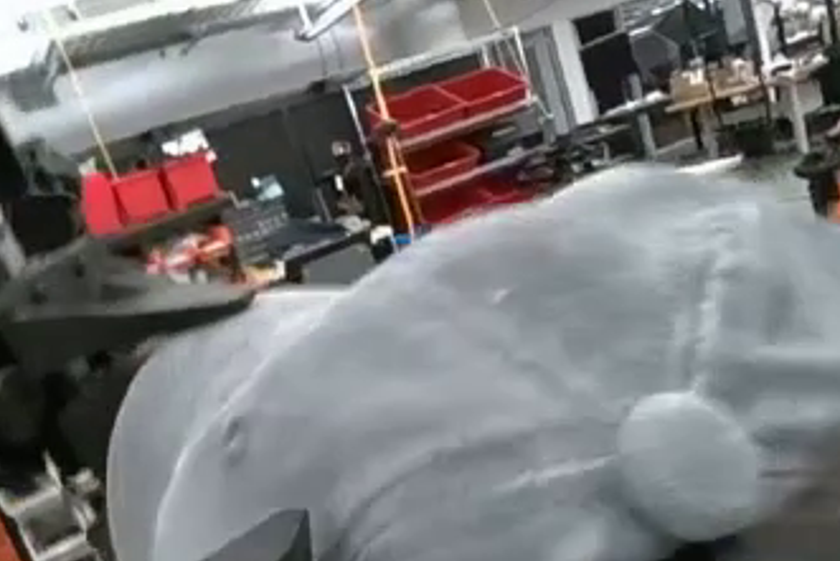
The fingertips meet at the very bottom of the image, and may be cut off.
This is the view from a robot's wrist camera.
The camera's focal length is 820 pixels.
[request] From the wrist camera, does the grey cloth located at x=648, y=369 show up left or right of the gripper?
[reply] right
